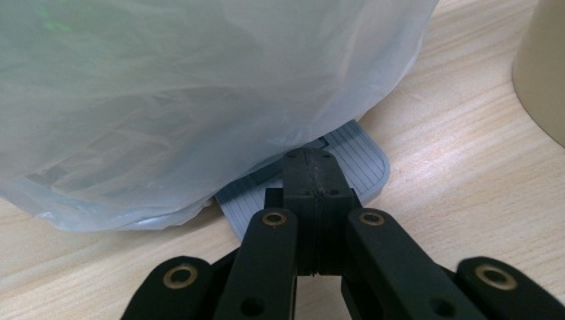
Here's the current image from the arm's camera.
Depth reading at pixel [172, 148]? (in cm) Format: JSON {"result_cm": 8.6}
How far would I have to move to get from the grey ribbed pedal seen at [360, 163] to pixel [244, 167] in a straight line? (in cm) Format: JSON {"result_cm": 4.8}
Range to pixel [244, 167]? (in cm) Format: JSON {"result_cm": 10.9}
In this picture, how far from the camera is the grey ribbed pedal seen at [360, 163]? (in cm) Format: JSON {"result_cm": 12.0}
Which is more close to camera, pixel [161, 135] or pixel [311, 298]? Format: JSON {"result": "pixel [161, 135]"}
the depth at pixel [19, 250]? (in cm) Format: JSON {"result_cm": 13.7}
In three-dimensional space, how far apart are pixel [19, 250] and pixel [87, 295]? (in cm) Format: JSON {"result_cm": 5.1}
